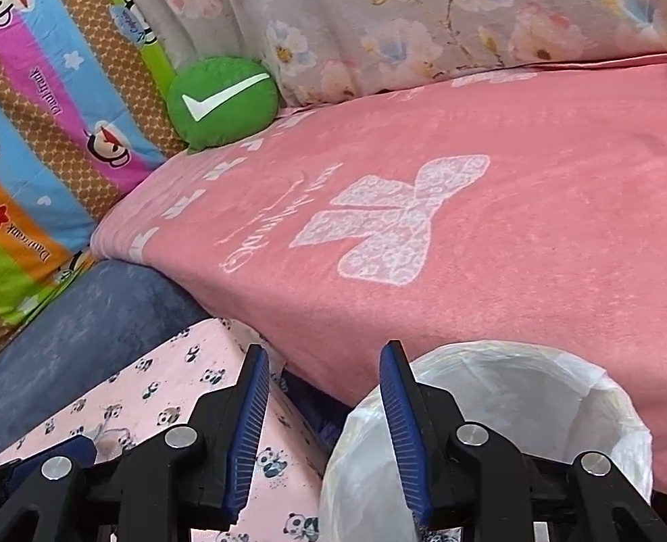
Judging by eye, pixel x=258, y=88 is 118 centimetres from the camera.
Pixel x=234, y=327 lies at roughly 63 centimetres from the camera.
The depth of pixel x=408, y=352 is 42 centimetres.
Comparing pixel x=303, y=432 with pixel x=9, y=469, the nearer to the camera is pixel x=9, y=469.
The camera sees pixel x=600, y=95 at a depth of 55 centimetres.
Taking depth into account, pixel x=489, y=299 and pixel x=600, y=95 are 48 centimetres apart.
Seen from the camera, pixel x=489, y=299 lies at a depth of 37 centimetres.
